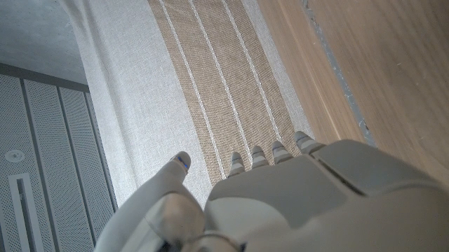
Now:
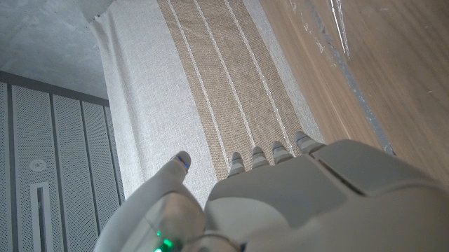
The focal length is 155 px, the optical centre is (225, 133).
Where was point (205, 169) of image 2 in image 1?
[193, 153]
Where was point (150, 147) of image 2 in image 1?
[136, 133]
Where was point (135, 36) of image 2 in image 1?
[112, 13]
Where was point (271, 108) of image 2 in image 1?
[257, 89]
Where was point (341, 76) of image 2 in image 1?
[323, 54]
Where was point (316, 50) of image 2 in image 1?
[300, 28]
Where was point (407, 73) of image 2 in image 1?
[380, 45]
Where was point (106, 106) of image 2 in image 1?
[87, 91]
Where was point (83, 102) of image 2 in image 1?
[61, 88]
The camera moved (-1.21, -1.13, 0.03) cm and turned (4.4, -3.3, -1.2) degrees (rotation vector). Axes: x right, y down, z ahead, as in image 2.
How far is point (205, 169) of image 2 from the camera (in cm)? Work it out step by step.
Same point in image 1: (193, 153)
Lens distortion: small
Corrected for the turn = (193, 153) rotated by (-4.4, 3.3, 1.2) degrees = (201, 164)
Disparity in y = 164 − 169 = -5 px, too small to triangulate
Depth ≈ 55.0 cm
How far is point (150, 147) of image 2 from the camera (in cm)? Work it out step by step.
Same point in image 1: (136, 133)
Lens distortion: small
Corrected for the turn = (136, 133) rotated by (-4.4, 3.3, 1.2) degrees = (147, 143)
Disparity in y = 143 − 147 = -4 px, too small to triangulate
Depth ≈ 63.4 cm
